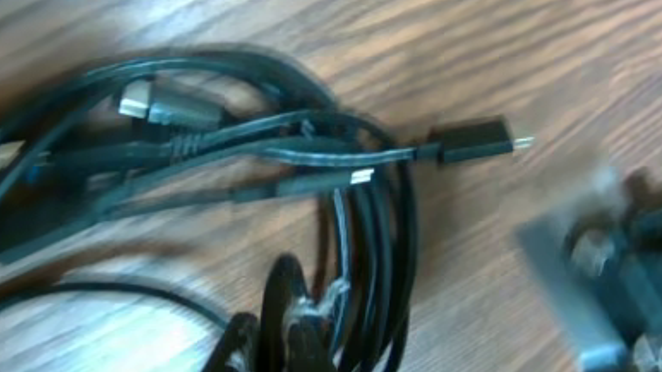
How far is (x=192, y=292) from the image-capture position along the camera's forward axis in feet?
0.558

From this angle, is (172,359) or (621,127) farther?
(621,127)

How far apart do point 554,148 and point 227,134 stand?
138 millimetres

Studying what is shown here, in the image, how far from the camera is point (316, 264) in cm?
18.8

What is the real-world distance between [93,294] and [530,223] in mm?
117

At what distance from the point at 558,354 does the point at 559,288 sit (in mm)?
172

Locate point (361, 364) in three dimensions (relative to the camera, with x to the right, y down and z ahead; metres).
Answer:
(0.010, 0.061, 0.198)

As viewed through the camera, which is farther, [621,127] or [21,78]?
[621,127]

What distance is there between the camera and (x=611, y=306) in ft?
0.352

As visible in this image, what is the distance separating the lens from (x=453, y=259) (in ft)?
0.715

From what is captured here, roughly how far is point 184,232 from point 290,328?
3.34 inches

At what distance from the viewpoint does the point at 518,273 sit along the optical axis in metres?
0.238

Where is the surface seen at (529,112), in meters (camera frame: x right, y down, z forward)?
(0.074, -0.028, 0.215)

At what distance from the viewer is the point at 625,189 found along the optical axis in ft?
0.355

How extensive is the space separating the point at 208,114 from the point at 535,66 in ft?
0.417

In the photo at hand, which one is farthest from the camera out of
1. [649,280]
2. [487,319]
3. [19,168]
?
[487,319]

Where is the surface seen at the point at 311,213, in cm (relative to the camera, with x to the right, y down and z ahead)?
(-0.7, 0.9, 18.2)

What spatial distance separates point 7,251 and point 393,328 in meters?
0.126

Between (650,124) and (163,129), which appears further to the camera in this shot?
(650,124)

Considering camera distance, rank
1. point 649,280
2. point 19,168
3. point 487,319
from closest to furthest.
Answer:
point 649,280, point 19,168, point 487,319

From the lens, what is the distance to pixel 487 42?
19.6cm

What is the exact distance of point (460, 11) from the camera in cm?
18.7

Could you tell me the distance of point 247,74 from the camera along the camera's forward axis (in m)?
0.155
